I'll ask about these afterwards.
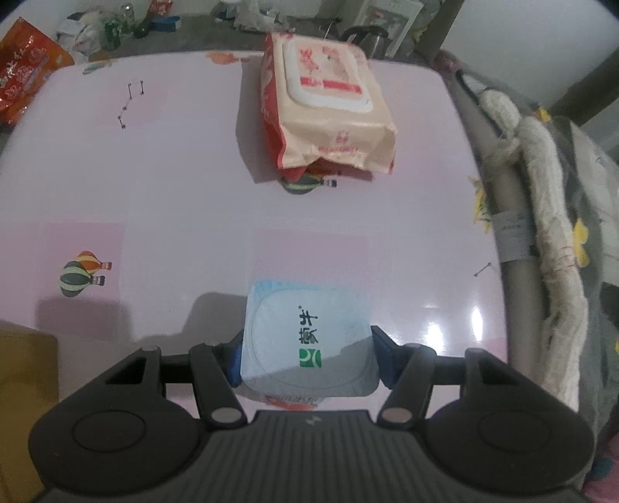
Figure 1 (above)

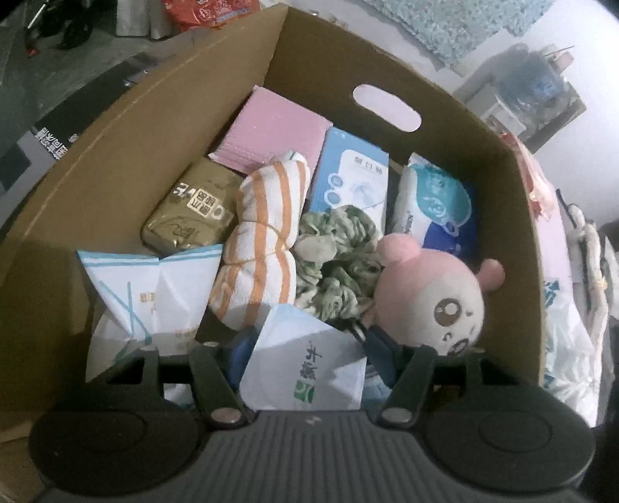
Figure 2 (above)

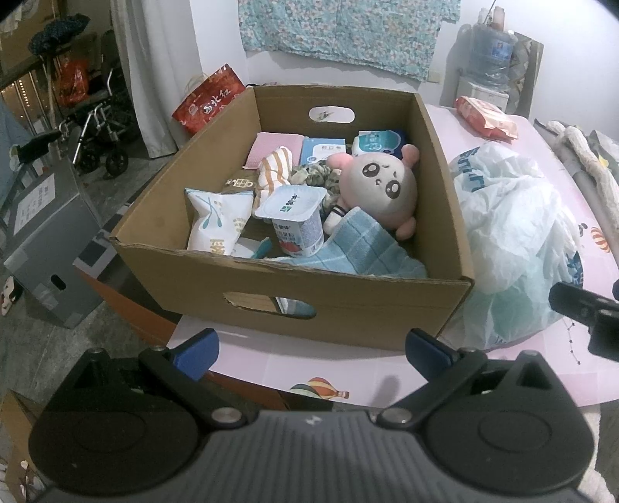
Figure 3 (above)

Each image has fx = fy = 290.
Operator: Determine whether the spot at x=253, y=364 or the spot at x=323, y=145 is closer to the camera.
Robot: The spot at x=253, y=364
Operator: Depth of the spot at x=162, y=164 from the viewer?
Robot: ~1379 millimeters
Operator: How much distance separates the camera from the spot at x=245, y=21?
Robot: ~1313 millimeters
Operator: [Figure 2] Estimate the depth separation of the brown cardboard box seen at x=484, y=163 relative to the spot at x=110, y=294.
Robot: ~154 millimeters
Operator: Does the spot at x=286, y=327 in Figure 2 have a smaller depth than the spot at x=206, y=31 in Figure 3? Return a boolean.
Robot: True
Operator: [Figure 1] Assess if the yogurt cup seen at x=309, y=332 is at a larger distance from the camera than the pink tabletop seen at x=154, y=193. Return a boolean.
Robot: False
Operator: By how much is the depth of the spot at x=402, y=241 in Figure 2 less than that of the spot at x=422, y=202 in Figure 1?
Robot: 72 millimeters
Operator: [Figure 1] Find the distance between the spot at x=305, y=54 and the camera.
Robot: ~226 millimeters
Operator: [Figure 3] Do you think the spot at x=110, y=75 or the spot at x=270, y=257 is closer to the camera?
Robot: The spot at x=270, y=257
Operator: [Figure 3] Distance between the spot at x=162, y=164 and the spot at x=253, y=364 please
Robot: ~1503 millimeters
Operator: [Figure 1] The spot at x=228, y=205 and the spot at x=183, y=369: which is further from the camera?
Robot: The spot at x=228, y=205
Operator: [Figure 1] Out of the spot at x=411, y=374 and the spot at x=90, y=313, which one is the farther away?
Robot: The spot at x=90, y=313
